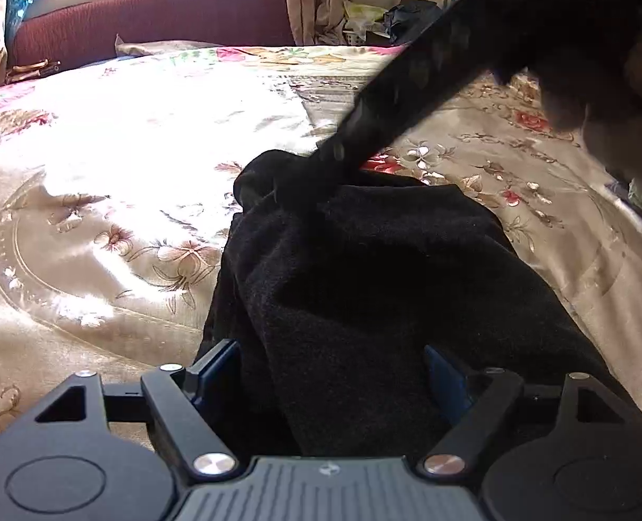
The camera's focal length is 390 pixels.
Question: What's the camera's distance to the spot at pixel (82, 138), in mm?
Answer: 453 millimeters

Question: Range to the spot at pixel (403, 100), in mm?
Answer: 110 millimeters

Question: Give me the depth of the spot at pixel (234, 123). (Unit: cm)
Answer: 52.0 centimeters

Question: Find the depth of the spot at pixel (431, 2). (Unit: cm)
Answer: 152.1 centimeters

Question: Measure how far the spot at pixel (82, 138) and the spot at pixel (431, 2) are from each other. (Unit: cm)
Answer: 172.6 centimeters

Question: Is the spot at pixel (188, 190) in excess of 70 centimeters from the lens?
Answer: no

